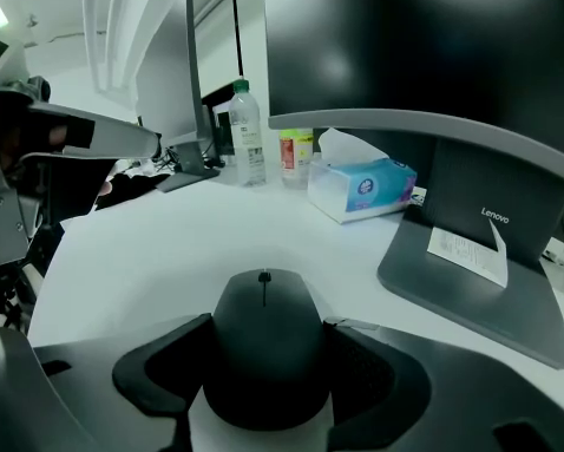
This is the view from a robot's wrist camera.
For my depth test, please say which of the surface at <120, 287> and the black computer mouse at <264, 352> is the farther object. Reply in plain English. The surface at <120, 287> lies farther out.
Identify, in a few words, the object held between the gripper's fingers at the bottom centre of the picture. A black computer mouse
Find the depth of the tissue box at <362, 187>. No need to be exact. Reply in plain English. It's 8 inches away.
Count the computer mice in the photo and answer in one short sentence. There is one computer mouse.
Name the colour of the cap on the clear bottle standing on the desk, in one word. Green
